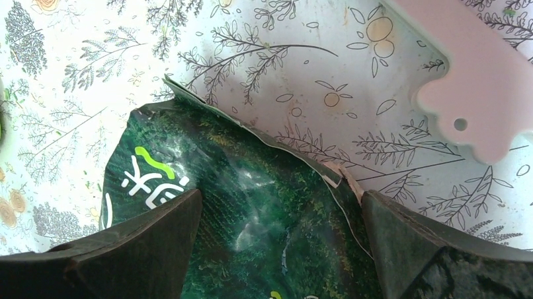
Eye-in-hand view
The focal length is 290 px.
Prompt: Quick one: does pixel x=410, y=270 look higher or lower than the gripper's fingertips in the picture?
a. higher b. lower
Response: b

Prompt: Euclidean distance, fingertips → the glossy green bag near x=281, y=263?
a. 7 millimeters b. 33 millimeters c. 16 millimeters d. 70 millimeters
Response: b

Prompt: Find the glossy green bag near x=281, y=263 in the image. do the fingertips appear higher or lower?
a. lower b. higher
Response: b

